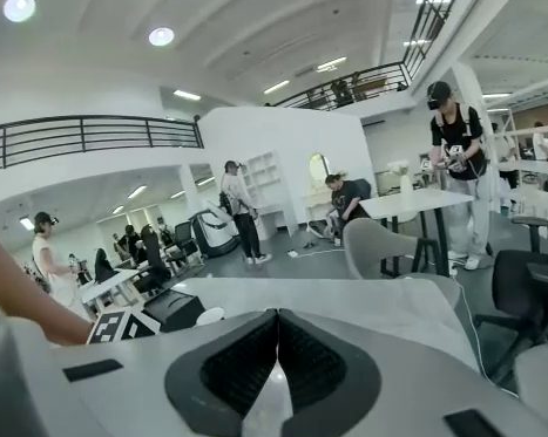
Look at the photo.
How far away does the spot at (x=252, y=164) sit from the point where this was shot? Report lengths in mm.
I'd estimate 4199 mm.
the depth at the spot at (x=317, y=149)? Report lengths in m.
I'd say 3.574 m.
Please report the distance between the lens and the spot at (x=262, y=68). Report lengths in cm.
594.0 cm.
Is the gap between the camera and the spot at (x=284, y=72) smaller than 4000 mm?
no
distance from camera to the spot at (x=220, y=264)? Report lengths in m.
Estimated at 3.413 m.
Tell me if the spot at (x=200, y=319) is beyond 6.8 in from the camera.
yes
